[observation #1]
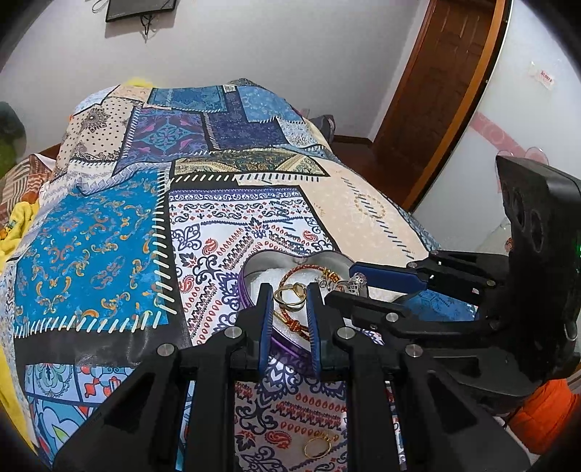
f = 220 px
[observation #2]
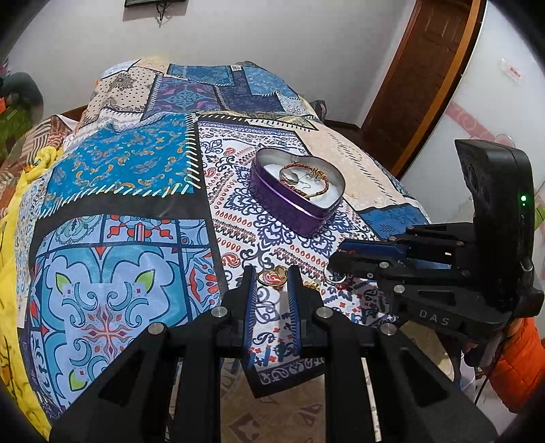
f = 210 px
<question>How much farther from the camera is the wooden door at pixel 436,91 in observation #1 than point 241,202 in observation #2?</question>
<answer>40 inches</answer>
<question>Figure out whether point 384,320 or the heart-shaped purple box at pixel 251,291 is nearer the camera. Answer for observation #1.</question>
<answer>point 384,320</answer>
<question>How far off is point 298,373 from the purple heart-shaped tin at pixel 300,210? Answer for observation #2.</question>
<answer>approx. 5 inches</answer>
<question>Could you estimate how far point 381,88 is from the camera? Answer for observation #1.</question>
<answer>approx. 63 inches</answer>
